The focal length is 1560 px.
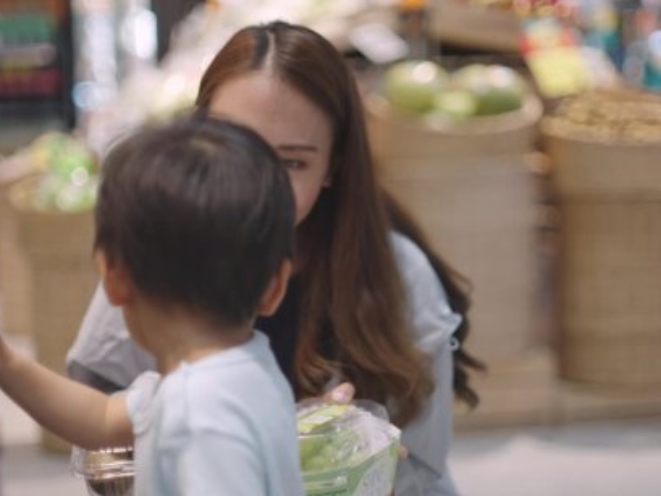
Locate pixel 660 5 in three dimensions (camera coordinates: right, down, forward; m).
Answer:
(3.08, -2.26, 14.53)

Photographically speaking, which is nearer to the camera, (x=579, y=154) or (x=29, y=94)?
(x=579, y=154)

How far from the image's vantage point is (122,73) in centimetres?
1352

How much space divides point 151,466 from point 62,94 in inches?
428

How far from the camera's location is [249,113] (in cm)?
201

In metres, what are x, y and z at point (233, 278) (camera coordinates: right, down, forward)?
(-0.09, 0.03, 1.38)

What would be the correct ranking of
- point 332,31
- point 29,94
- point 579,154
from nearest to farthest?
1. point 579,154
2. point 332,31
3. point 29,94

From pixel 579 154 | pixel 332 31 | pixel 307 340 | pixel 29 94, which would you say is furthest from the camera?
pixel 29 94

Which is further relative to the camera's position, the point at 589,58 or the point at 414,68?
the point at 589,58

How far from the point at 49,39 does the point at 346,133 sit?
10.2 metres

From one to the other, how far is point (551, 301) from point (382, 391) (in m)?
3.70

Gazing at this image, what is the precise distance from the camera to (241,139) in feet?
4.66

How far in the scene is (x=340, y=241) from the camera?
2.16m

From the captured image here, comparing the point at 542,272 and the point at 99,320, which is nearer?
the point at 99,320

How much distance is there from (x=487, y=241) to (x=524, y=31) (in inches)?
68.7

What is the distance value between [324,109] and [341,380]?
1.21ft

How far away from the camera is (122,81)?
1337cm

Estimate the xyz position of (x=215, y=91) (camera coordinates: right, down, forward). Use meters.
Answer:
(-0.15, -0.21, 2.09)

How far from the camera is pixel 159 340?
142 centimetres

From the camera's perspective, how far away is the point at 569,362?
542 centimetres

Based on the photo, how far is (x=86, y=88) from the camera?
40.6ft

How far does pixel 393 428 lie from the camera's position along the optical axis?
176cm

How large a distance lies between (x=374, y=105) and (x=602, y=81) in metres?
1.69
